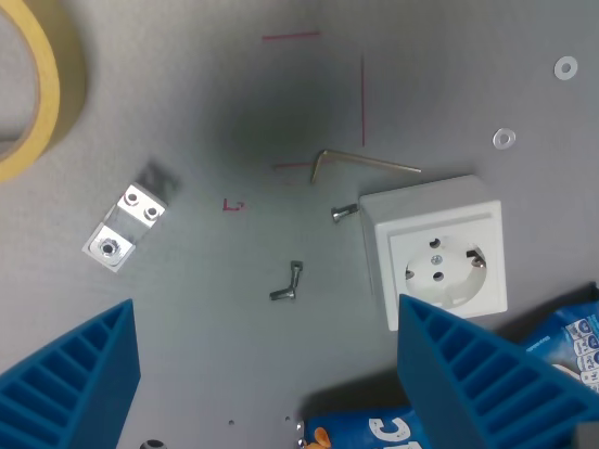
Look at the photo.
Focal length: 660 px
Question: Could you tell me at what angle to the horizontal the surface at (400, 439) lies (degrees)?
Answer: 9

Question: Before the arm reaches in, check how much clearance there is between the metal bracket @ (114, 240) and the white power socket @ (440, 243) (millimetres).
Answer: 102

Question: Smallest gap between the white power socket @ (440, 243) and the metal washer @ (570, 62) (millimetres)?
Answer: 63

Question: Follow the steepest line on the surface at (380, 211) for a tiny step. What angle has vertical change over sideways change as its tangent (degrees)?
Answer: 90

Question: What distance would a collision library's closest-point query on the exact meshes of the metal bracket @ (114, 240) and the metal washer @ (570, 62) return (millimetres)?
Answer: 211

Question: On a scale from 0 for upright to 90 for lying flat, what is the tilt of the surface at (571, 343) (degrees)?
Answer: 74

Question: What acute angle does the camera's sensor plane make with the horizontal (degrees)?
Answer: 20

